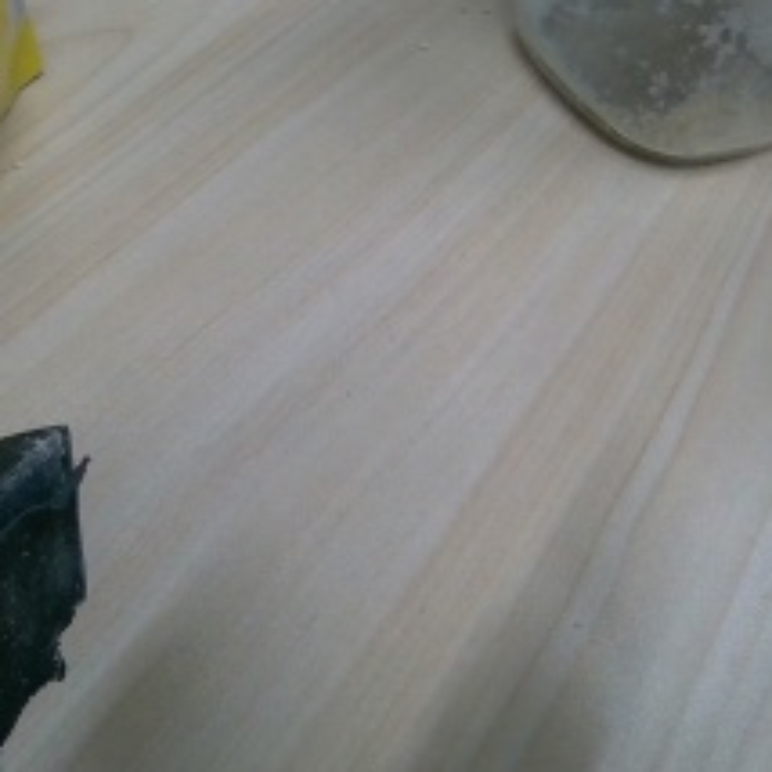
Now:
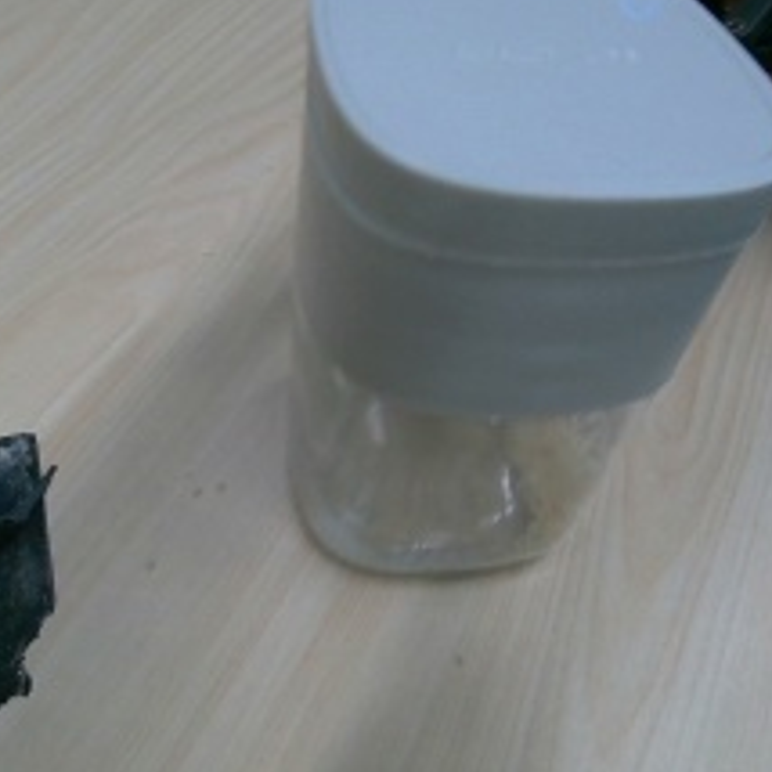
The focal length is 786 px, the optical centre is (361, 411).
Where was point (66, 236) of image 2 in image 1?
out of view
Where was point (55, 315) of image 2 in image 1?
out of view
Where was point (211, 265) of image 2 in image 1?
out of view
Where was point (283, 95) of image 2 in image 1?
out of view
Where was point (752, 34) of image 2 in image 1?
out of view
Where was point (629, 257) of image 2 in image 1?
out of view
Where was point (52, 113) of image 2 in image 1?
out of view
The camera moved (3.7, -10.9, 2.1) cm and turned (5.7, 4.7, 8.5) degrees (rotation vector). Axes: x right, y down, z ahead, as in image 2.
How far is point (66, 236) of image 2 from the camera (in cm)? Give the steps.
Same point in image 1: out of view, so can't triangulate
Estimated depth ≈ 25.6 cm
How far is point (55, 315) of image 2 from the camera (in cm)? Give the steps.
Same point in image 1: out of view, so can't triangulate
Estimated depth ≈ 23.4 cm
